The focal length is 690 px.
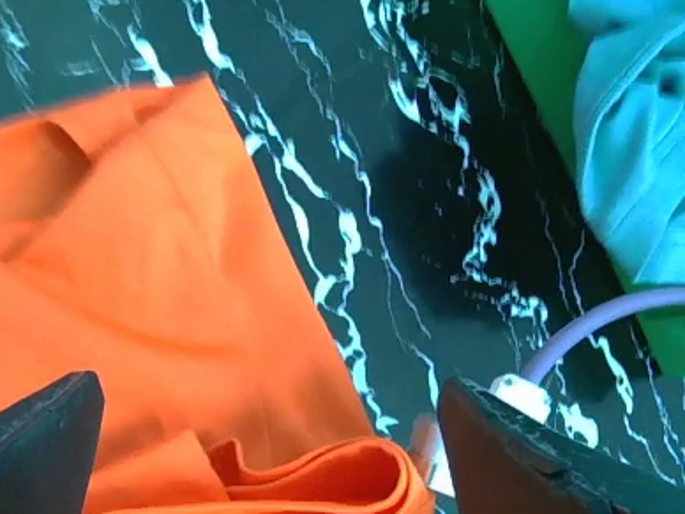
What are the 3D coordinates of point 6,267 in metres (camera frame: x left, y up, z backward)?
(0.113, -0.003, -0.222)

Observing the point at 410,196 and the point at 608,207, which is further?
the point at 410,196

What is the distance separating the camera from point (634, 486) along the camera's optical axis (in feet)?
0.302

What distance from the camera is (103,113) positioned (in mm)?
263

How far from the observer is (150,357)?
0.819 ft

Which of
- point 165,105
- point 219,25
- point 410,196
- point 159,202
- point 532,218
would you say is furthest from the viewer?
point 532,218

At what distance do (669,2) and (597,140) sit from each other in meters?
0.081

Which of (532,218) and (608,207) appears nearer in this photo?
(608,207)

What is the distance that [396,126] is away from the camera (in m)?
0.379

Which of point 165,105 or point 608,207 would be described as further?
point 608,207

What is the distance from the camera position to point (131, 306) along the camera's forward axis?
24.8 centimetres

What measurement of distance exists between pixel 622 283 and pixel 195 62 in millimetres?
307

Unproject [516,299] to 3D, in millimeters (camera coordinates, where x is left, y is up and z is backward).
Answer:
(-99, -25, -406)

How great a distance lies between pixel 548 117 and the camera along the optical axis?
445mm

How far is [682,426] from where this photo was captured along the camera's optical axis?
47.7 centimetres

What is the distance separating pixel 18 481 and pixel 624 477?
0.286 feet

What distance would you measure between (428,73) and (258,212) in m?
0.159

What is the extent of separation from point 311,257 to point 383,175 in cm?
6.7

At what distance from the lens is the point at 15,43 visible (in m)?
0.266

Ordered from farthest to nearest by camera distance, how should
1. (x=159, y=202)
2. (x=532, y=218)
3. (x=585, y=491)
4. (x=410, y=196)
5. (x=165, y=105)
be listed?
(x=532, y=218) → (x=410, y=196) → (x=165, y=105) → (x=159, y=202) → (x=585, y=491)

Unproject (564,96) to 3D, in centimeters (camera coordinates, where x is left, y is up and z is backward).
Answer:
(-13.0, 9.4, -42.8)

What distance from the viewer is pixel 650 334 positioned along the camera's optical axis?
1.515 ft

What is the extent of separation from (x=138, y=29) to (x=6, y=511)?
0.252m
